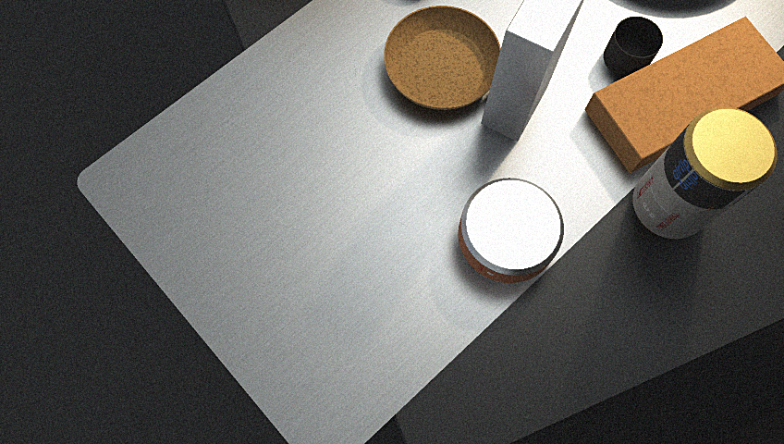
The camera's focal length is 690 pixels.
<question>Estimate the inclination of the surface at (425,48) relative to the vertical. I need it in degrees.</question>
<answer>90</answer>
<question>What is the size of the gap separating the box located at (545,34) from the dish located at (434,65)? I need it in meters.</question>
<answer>0.005</answer>
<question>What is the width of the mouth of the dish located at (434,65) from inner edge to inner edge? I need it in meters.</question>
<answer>0.106</answer>
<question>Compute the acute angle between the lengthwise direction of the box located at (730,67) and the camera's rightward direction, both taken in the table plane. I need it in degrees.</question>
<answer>28</answer>
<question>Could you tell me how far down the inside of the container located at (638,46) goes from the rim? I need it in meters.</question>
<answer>0.031</answer>
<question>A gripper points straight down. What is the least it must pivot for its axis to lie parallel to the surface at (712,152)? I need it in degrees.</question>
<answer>90</answer>
